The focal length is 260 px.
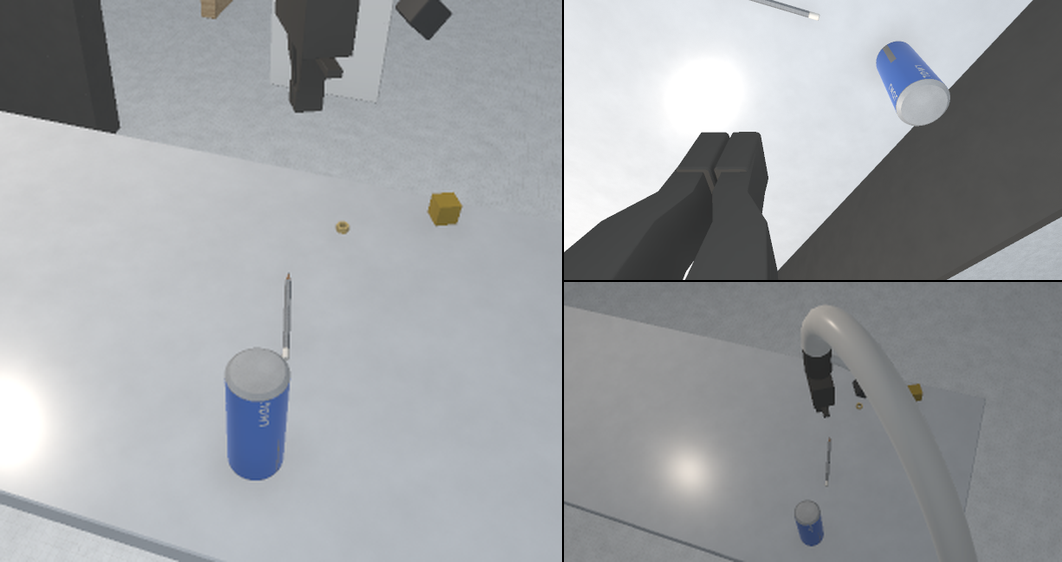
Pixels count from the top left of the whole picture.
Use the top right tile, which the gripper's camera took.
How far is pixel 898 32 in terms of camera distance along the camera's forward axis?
33.9cm

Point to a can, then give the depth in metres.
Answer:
(911, 85), 0.243 metres

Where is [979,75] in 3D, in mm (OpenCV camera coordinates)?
(427, -166, 644)

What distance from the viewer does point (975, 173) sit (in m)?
0.538

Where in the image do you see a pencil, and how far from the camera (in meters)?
[767,1], 0.318 meters

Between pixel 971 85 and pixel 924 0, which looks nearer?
pixel 924 0

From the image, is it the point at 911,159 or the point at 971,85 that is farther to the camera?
the point at 911,159

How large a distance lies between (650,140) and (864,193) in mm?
676

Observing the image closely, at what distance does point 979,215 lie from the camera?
491 mm

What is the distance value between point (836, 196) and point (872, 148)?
0.141 m

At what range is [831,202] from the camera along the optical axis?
0.545 m

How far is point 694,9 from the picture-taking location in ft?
1.093

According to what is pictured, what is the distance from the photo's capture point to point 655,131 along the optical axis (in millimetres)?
450

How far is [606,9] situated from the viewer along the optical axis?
33.9 centimetres

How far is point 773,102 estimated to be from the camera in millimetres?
408

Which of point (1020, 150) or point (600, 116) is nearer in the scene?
point (600, 116)

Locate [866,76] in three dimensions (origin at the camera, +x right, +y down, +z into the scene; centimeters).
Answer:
(8.0, -9.4, 37.6)

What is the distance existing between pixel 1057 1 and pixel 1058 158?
0.361 metres

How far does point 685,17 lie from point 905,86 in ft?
0.955
